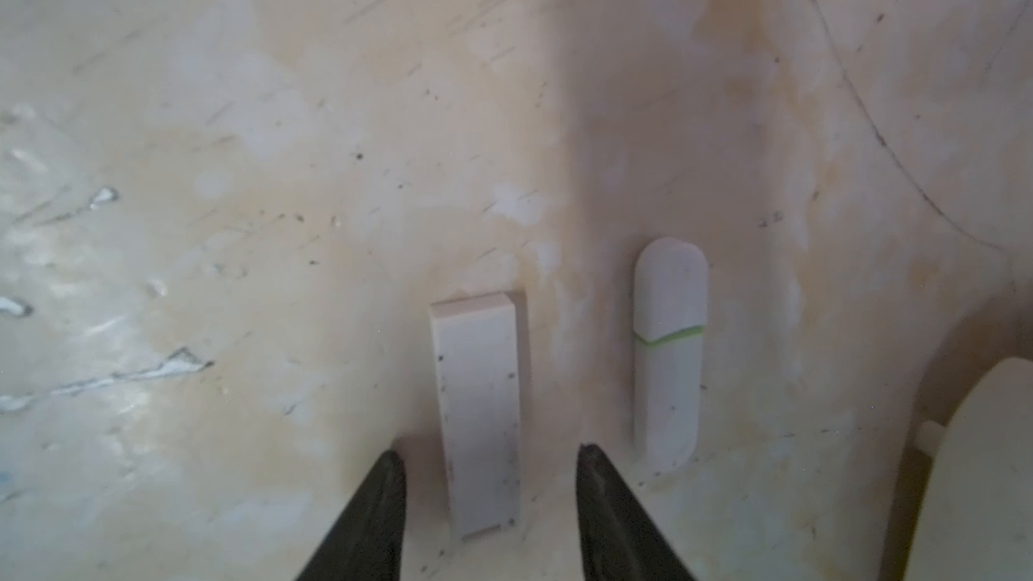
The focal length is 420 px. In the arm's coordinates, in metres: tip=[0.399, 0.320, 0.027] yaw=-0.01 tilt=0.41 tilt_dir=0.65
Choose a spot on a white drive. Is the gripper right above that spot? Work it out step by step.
White drive: at (479, 385)
Going straight down, the gripper lands at: (483, 454)
Error right in the image ≈ -0.003 m
Error up in the image ≈ 0.020 m
Image right, in the arm's axes = (cos(yaw), sin(yaw)) = (cos(-0.01), sin(-0.01)) = (1.000, -0.010)
Image up, in the arm's axes = (-sin(yaw), cos(yaw)) = (0.010, 1.000)
Move = error right × image right + error up × image up = -0.003 × (1.000, -0.010) + 0.020 × (0.010, 1.000) = (-0.003, 0.020) m
Goal = tip + move = (0.399, 0.320) + (-0.003, 0.020) = (0.396, 0.340) m
Distance to move = √((-0.003)² + 0.020²) = 0.02022 m
Lined up (within 0.02 m)? 0.02022 ≥ 0.02, so no
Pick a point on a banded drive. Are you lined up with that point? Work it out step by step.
Banded drive: at (669, 350)
Going straight down, the gripper lands at: (483, 454)
Error right in the image ≈ 0.046 m
Error up in the image ≈ 0.021 m
Image right, in the arm's axes = (cos(yaw), sin(yaw)) = (cos(-0.01), sin(-0.01)) = (1.000, -0.010)
Image up, in the arm's axes = (-sin(yaw), cos(yaw)) = (0.010, 1.000)
Move = error right × image right + error up × image up = 0.046 × (1.000, -0.010) + 0.021 × (0.010, 1.000) = (0.046, 0.021) m
Goal = tip + move = (0.399, 0.320) + (0.046, 0.021) = (0.445, 0.341) m
Distance to move = √(0.046² + 0.021²) = 0.051 m
Lined up (within 0.02 m)? 0.051 ≥ 0.02, so no
